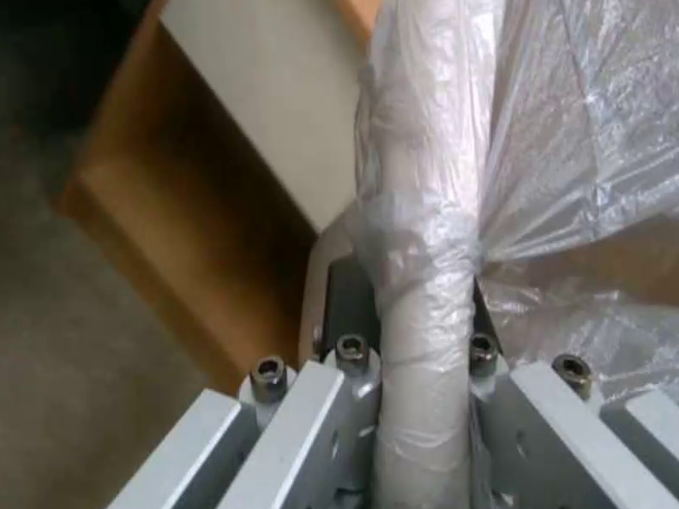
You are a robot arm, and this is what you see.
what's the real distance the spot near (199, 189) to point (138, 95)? 0.197 metres
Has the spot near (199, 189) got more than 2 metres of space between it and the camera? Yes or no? No
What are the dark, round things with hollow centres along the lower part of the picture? Socket-head screws
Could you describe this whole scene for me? Grey metal gripper parts reach in from the bottom edge, with a pale, rod-like shape covered in crinkled plastic running up between them. More translucent plastic spreads across the right side. On the left, a brown, open box-like structure with a pale panel stands over a dim, greyish-brown floor.
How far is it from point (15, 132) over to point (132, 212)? 0.169 metres
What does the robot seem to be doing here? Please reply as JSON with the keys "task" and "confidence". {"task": "handling thin, translucent plastic, perhaps a bag or liner", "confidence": "medium"}
